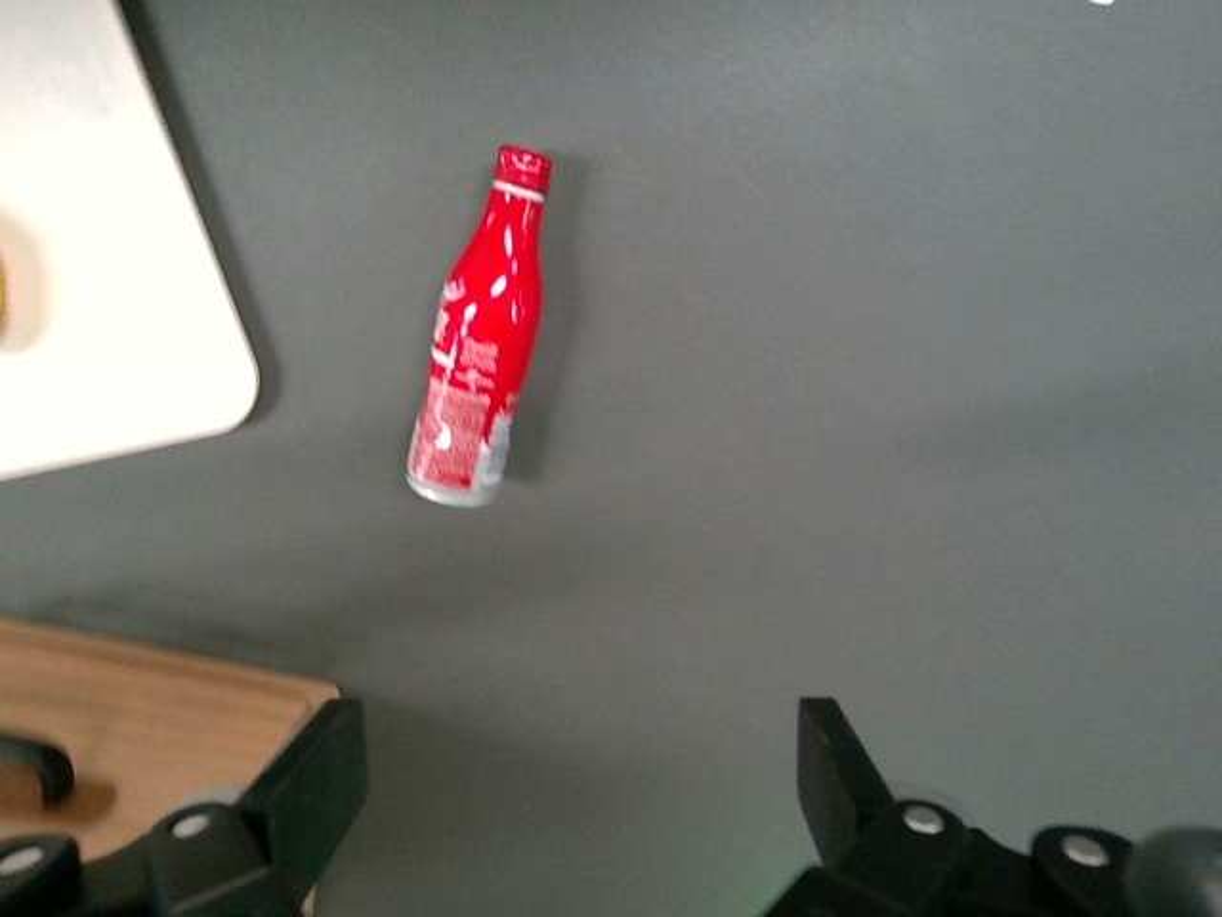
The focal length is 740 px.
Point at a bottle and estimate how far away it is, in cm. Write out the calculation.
Position in the image: (489, 306)
Opposite edges: (447, 502), (525, 150)
Apparent span = √((525 − 447)² + (502 − 150)²) = 361 px
Real span ≈ 18.5 cm
Depth = focal length × real span ÷ apparent span = 740 × 18.5 ÷ 361 = 37.9 cm
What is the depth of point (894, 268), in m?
0.406
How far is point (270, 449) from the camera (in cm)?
43.9
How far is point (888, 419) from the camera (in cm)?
43.4
